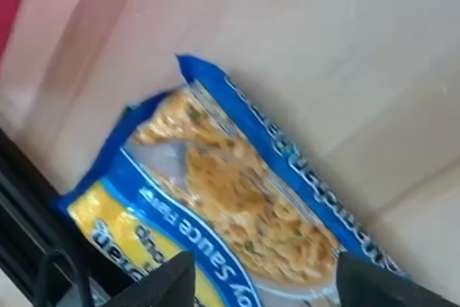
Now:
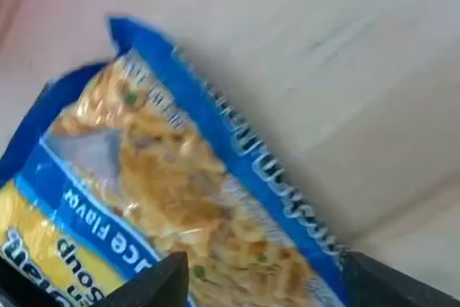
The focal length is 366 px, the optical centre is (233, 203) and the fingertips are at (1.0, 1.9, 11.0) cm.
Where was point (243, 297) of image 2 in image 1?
[283, 264]
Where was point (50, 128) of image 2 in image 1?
[128, 140]
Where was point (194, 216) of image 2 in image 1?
[244, 203]
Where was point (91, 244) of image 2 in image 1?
[163, 228]
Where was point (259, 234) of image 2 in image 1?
[295, 214]
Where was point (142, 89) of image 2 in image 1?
[203, 108]
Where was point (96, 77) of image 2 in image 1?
[166, 99]
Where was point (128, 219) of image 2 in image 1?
[192, 208]
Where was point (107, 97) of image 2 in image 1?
[176, 114]
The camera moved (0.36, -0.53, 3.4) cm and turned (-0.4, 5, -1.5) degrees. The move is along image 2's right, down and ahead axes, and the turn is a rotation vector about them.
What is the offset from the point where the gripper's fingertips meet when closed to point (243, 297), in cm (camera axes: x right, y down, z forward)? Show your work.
Same point in image 1: (283, 264)
Lens distortion: small
Corrected for the turn = (283, 264) rotated by (0.4, -5, 1.5) degrees = (249, 262)
Shift in y = 262 − 297 = -35 px
Pixels from centre = 262 − 203 = 59 px
Depth = (focal length × move down − pixels from centre × move ahead) / shift = (366 × (-0.53) − 59 × 3.4) / (-35) = (-193.98 − 200.6) / (-35) = -394.58 / (-35) = 11.3 cm
Right of the camera = (x − centre x) × depth / focal length = (243 − 233) × 11.3 / 366 = 0.3 cm
Down from the camera = (y − centre y) × depth / focal length = (297 − 203) × 11.3 / 366 = 2.9 cm
Offset = (right, down, depth) − fingertips = (0.3, 2.9, 11.3) − (1.0, 1.9, 11.0) = (-0.7, 1.0, 0.3) cm
Would closing now pinch that exact spot? maybe
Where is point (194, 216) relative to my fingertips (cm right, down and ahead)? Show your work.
Same point in image 1: (244, 203)
Lens distortion: small
Corrected for the turn = (244, 203) rotated by (0.4, -5, 1.5) degrees = (212, 200)
Shift in x = 212 − 194 = 18 px
Pixels from centre = 212 − 233 = -21 px
Depth = (focal length × move right − pixels from centre × move ahead) / shift = (366 × 0.36 − (-21) × 3.4) / 18 = (131.76 − (-71.4)) / 18 = 203.16 / 18 = 11.3 cm
Right of the camera = (x − centre x) × depth / focal length = (194 − 233) × 11.3 / 366 = -1.2 cm
Down from the camera = (y − centre y) × depth / focal length = (216 − 203) × 11.3 / 366 = 0.4 cm
Offset = (right, down, depth) − fingertips = (-1.2, 0.4, 11.3) − (1.0, 1.9, 11.0) = (-2.2, -1.5, 0.3) cm
Would closing now pinch that exact spot? maybe
